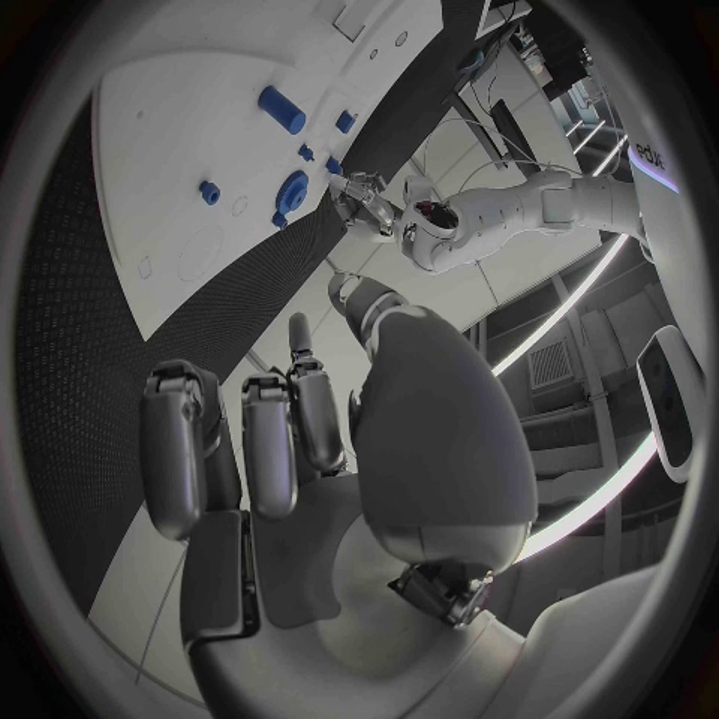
Out of the surface at (441, 187) and the surface at (319, 196), which one is the farther away?
=> The surface at (441, 187).
Give the 3D distance separating the surface at (319, 196) and the surface at (195, 289).
=> Approximately 30.4 cm.
Of the two, the surface at (492, 322) and the surface at (250, 334), which is closest to the camera?
=> The surface at (250, 334).
